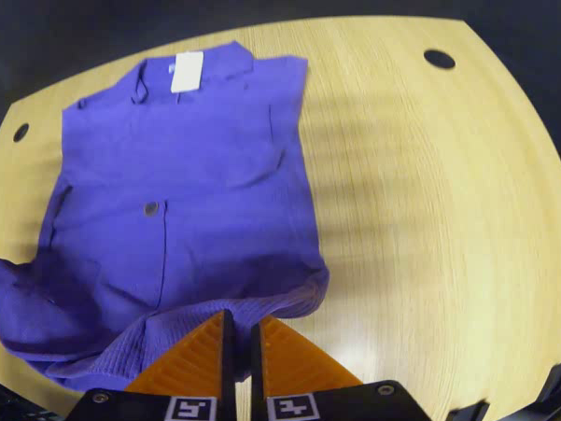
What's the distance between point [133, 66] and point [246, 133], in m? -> Just about 0.331 metres.
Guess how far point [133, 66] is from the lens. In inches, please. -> 18.7 inches or so.
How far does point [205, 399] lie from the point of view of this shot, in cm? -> Approximately 6.8 centimetres.
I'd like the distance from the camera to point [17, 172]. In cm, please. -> It's 42.1 centimetres away.
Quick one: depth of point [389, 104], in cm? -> Looks like 36.9 centimetres.
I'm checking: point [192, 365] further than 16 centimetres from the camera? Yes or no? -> no
